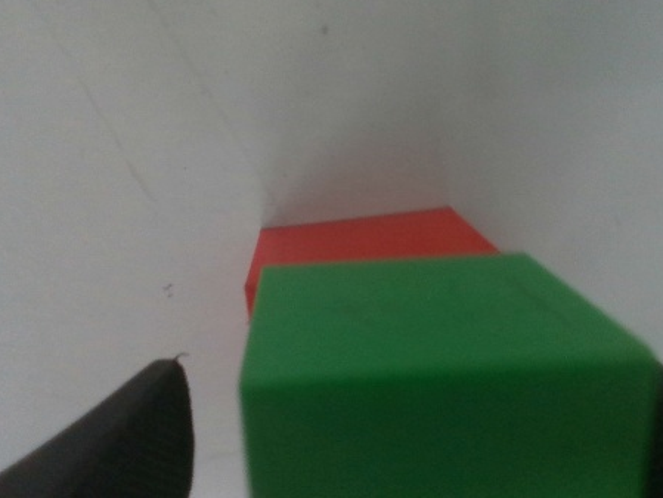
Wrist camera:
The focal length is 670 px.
**As the gripper's camera sees it, which way, up or down, to aim at the green cube at <446, 373>?**
That's a move up.

**Break down the path from the hand to the red cube at <365, 247> into its three gripper-frame parts. Answer in inches.**
Shift 0.2in left, 0.4in up and 2.0in forward.

**How far should the hand move laterally to line up with the green cube at <446, 373>, in inches?**
Roughly 0.2in right for the green cube at <446, 373>.

**Camera distance of the green cube at <446, 373>, in inches?**
Roughly 3.3in.

